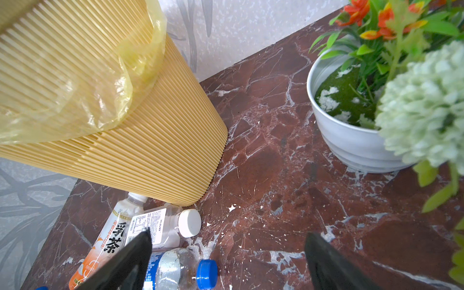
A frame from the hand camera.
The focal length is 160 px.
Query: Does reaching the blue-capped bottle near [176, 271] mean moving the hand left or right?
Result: Left.
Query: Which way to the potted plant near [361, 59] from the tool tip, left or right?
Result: Right.
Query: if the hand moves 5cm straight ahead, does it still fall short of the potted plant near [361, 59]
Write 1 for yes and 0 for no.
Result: 1
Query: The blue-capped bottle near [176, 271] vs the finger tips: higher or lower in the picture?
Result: Lower.
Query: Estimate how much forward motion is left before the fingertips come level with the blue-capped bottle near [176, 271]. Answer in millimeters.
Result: 64mm.
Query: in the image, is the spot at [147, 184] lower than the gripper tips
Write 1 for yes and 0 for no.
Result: 0.
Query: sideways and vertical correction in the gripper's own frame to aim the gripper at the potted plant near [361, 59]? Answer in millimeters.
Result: Right: 109mm, up: 87mm.
